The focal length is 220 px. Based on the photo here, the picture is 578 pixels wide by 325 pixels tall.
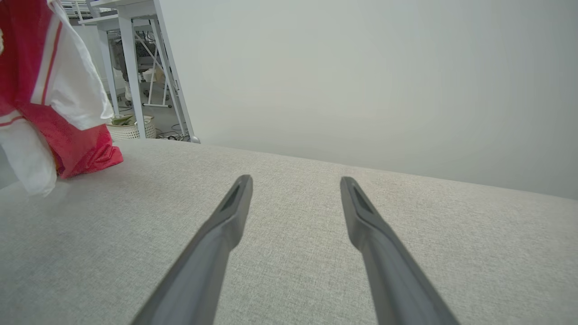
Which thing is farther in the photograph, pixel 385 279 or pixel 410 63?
pixel 410 63

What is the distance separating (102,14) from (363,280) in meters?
1.99

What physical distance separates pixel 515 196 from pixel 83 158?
702 mm

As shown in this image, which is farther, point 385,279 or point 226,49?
point 226,49

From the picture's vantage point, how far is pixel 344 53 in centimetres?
50.0

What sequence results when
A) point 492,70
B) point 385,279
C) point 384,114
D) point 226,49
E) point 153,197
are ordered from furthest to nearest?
1. point 226,49
2. point 384,114
3. point 492,70
4. point 153,197
5. point 385,279

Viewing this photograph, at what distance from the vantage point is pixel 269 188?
335 millimetres

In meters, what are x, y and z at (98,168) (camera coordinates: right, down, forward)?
(-0.353, 0.013, 0.400)

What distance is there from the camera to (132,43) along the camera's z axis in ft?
3.30

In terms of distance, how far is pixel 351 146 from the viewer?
59.9 cm

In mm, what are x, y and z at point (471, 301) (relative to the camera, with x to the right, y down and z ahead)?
(158, 121, 182)

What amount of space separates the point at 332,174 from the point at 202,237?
0.32 meters

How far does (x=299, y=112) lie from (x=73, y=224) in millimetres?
514

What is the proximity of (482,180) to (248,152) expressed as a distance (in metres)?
0.54

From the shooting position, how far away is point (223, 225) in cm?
7.9

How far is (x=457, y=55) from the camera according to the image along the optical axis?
41.4cm

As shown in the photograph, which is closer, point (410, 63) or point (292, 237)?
point (292, 237)

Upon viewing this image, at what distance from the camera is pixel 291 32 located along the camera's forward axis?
20.80 inches

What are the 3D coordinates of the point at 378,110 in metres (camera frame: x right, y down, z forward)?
(0.217, -0.121, 0.526)

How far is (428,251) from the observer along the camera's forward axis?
22.9cm

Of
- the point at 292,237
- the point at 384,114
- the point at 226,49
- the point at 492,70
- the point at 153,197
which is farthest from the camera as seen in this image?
the point at 226,49

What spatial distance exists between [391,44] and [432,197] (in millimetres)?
326

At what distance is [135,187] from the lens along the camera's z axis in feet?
1.14
